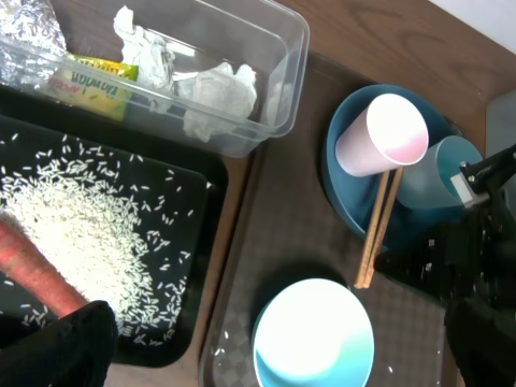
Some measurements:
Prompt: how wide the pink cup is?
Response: It measures about 0.070m.

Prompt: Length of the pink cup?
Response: I make the pink cup about 0.098m.

